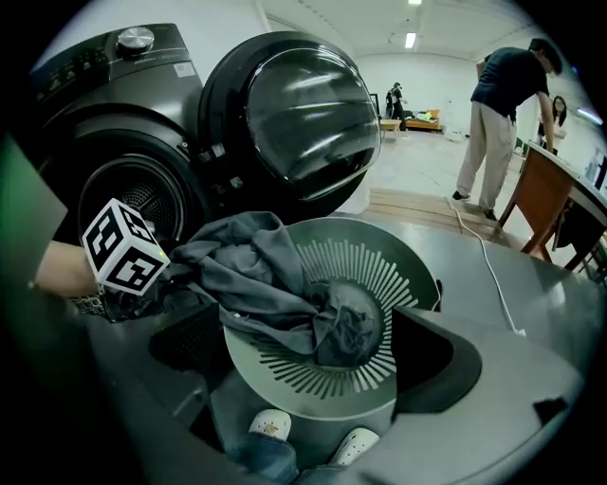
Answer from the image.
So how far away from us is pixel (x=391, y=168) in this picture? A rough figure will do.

167 centimetres

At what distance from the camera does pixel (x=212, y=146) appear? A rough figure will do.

19 centimetres

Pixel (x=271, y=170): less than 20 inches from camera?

yes

